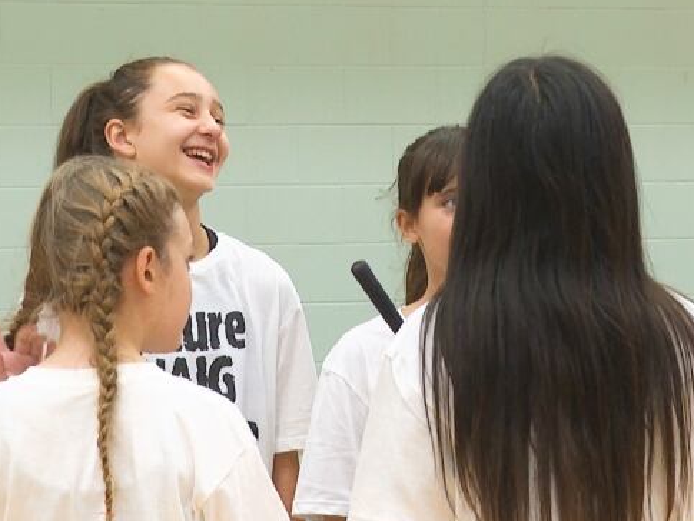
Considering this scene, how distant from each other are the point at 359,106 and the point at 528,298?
230 inches

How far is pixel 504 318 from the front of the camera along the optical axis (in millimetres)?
3772

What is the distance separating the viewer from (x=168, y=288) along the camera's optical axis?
4178mm

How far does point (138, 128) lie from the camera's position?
622 cm

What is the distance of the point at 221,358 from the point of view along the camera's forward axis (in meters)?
6.04

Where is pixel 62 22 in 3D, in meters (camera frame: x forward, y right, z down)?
(9.18, -0.87, -0.73)

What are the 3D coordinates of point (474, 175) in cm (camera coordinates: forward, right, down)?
(391, 17, -11)

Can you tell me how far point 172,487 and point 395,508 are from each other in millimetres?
308

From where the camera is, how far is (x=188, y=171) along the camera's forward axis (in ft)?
20.2

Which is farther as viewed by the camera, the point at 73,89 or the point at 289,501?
the point at 73,89

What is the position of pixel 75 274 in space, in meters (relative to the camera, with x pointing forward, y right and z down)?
(4.06, -0.37, 0.02)

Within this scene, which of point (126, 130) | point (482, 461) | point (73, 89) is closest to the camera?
point (482, 461)

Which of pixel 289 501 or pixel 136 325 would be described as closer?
pixel 136 325

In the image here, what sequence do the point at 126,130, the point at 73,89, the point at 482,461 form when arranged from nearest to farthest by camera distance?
the point at 482,461
the point at 126,130
the point at 73,89

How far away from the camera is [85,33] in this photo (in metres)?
9.20

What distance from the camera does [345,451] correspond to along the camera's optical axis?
17.5 ft

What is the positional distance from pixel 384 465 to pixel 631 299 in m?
0.38

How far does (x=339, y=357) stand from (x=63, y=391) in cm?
156

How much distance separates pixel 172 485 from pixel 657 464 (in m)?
0.63

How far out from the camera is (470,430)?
375 centimetres

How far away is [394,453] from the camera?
3.82 m

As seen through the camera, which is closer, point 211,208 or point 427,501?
point 427,501

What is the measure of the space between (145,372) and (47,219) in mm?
300
